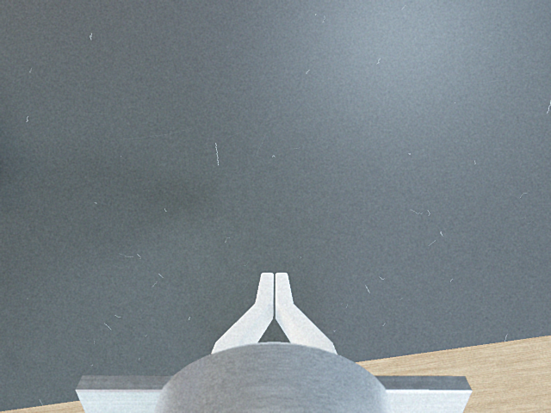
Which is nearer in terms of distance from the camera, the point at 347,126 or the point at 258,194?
the point at 347,126

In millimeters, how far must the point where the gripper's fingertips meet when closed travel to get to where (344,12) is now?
201

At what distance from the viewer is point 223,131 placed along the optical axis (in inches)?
11.94

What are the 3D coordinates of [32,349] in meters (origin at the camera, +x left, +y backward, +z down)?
(0.261, -0.406, 0.154)

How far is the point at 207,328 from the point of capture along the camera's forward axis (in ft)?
1.320

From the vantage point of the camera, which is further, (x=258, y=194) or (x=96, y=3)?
(x=258, y=194)

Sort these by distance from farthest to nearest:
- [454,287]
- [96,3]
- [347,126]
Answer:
[454,287] → [347,126] → [96,3]

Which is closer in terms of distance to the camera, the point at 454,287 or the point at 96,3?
the point at 96,3

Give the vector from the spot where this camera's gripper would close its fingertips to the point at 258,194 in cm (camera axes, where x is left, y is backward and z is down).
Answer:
(1.4, -15.3, -4.6)

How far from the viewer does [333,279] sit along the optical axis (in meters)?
0.379

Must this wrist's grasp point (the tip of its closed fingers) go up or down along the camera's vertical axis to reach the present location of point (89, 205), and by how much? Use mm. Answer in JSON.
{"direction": "up", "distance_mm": 36}

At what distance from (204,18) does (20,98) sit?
15.3 centimetres

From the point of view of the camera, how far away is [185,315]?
393 millimetres

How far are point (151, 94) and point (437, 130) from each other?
0.755 ft

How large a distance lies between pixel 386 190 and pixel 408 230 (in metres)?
0.049

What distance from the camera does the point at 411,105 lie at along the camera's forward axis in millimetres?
300

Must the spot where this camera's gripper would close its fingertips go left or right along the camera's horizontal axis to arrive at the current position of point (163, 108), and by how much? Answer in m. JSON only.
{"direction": "left", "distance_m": 0.087}

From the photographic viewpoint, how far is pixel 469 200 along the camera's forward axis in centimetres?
34.3

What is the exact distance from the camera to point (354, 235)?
355 millimetres

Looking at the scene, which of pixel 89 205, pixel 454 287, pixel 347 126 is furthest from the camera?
pixel 454 287

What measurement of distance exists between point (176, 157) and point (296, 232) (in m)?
0.127

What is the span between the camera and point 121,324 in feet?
1.296

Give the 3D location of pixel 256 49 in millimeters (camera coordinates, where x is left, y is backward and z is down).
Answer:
(14, -276, -115)

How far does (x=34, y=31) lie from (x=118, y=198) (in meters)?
0.135

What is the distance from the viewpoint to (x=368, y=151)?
31.6cm

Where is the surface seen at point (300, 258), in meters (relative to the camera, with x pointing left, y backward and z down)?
(-0.025, -0.365, 0.050)

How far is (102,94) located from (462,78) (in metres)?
0.276
